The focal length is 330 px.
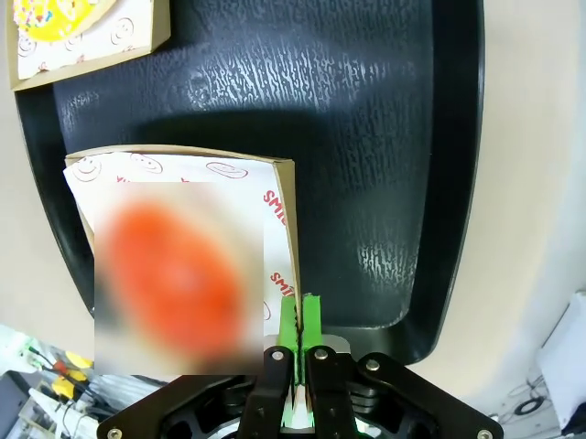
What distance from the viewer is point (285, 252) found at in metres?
0.138

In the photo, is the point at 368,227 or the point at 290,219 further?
the point at 368,227

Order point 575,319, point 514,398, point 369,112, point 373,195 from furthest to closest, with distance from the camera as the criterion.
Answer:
point 514,398, point 575,319, point 373,195, point 369,112

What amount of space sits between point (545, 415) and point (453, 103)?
2740 mm

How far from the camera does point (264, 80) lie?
6.51 inches

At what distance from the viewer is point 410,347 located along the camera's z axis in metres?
0.223

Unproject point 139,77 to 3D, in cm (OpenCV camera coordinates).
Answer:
(-9.3, -9.1, 17.2)

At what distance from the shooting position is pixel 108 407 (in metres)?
0.710

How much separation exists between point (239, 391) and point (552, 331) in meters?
1.857

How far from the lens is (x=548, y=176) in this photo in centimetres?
16.6

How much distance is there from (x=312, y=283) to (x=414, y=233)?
77mm

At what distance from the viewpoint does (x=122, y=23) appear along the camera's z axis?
0.144m

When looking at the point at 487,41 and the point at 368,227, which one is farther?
the point at 368,227

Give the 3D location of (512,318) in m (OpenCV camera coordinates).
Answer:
(0.178, 0.075, 0.224)

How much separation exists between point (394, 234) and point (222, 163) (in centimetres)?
11.9

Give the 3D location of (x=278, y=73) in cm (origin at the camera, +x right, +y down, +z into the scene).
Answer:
(-0.8, -8.1, 16.2)

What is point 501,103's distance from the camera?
153mm

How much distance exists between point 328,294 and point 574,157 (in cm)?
19.6

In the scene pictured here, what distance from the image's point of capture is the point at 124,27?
145mm

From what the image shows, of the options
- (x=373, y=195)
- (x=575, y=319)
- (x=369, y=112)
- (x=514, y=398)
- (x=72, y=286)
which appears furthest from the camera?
(x=514, y=398)

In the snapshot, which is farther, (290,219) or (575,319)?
(575,319)

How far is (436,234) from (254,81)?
135 mm

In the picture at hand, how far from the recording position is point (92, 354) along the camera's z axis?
1.153 ft
